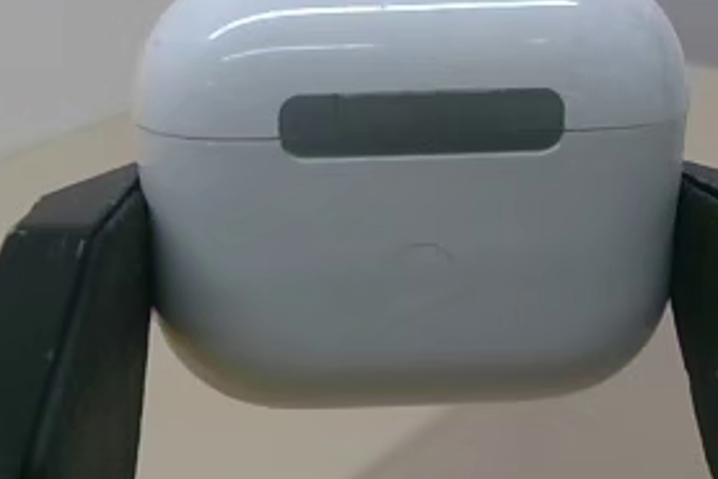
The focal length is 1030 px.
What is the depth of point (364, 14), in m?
0.09
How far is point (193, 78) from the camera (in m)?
0.09
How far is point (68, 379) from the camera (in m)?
0.07
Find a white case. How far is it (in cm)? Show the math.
Position in the image: (410, 159)
Opposite edges: (143, 187), (676, 171)
Apparent size = √((676 − 143)² + (187 − 171)²) = 533 px
Physical size ≈ 4.7 cm
Depth = focal length × physical size ÷ apparent size = 1030 × 4.7 ÷ 533 = 9.1 cm
